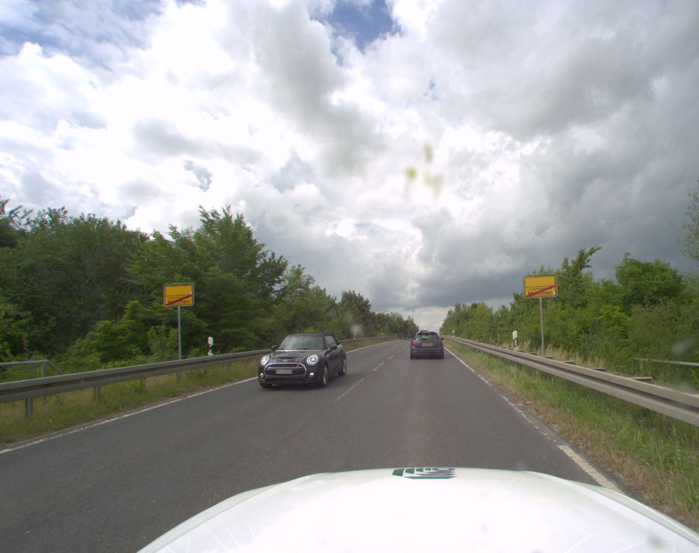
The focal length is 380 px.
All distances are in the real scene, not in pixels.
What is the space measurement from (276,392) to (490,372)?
6183 mm

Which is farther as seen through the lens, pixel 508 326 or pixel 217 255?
pixel 508 326

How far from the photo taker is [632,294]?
12704mm

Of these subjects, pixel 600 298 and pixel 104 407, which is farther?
pixel 600 298

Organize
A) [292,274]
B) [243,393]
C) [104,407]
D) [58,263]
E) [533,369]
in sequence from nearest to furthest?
[104,407] → [533,369] → [243,393] → [58,263] → [292,274]

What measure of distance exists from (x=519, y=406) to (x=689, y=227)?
13295mm

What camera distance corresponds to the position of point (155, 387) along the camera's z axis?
10.5 meters

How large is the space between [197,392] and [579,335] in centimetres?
1242

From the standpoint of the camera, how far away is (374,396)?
8.35 m

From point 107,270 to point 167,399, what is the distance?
14.8m

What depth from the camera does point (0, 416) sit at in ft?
24.4

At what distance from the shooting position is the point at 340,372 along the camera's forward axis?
11.9 metres

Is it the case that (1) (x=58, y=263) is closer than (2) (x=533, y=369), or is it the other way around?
(2) (x=533, y=369)

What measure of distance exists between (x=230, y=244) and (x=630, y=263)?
1855cm

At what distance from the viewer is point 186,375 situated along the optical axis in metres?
11.9

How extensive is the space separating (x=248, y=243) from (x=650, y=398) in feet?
81.0

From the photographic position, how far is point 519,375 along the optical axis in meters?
9.26

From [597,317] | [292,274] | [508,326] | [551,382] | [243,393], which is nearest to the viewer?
[551,382]

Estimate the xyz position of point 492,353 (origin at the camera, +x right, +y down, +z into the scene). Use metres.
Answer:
(6.14, 3.23, 15.33)

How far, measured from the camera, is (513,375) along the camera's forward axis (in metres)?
9.18

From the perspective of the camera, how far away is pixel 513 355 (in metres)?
10.1

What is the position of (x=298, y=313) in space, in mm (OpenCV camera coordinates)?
(-4057, 3272, 34099)

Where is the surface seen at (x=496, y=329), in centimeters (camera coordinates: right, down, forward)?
(1087, 378, 2651)
